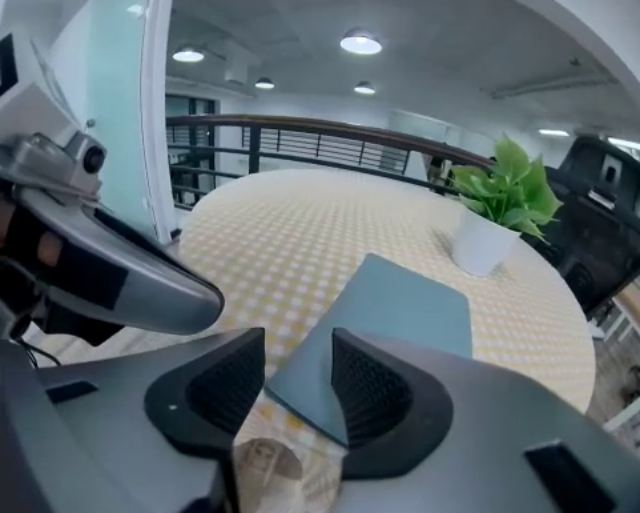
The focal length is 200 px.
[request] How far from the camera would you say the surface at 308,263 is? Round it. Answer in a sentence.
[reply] From the lens, the surface at 308,263 is about 27 cm away.
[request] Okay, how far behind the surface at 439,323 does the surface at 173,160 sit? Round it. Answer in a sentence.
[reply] Along the optical axis, the surface at 173,160 is offset behind the surface at 439,323 by 376 cm.
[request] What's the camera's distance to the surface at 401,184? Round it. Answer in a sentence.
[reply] The camera is separated from the surface at 401,184 by 84 cm.
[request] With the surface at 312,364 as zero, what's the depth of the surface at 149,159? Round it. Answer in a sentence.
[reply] The camera's distance to the surface at 149,159 is greater than its distance to the surface at 312,364 by 83 cm.
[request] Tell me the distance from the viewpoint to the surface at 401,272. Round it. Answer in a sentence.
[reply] The distance from the camera to the surface at 401,272 is 26 cm.
